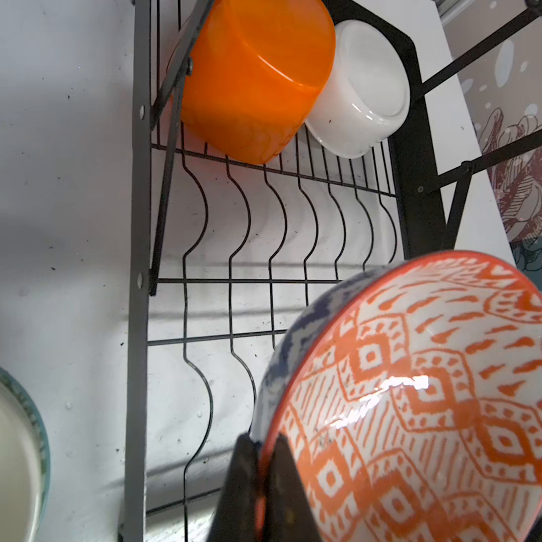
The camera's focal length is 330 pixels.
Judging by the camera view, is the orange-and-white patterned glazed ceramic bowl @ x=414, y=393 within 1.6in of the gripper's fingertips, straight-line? No.
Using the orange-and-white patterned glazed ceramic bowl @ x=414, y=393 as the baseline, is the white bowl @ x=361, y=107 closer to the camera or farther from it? Farther.
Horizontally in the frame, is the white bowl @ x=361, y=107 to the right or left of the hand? Right.
